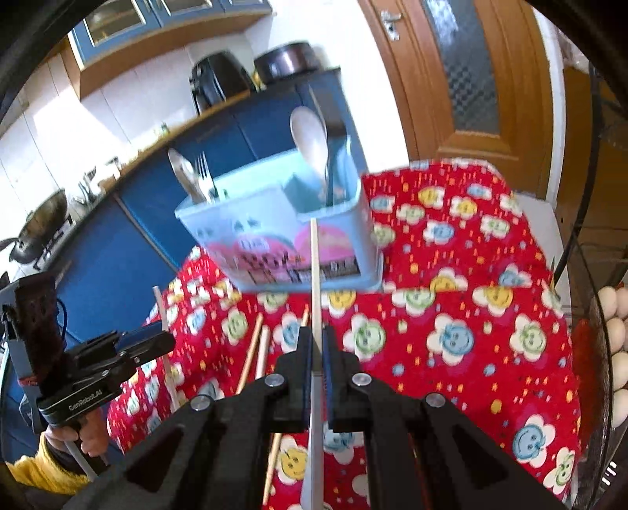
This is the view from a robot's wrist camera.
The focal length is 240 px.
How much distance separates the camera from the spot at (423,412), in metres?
about 0.062 metres
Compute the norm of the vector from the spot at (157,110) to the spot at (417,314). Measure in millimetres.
about 1334 millimetres
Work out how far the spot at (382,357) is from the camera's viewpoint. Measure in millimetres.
about 182 millimetres
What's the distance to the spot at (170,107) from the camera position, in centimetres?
about 83.2 centimetres
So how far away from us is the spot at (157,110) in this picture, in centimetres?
about 78.4 centimetres
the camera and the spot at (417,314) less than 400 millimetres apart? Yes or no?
yes
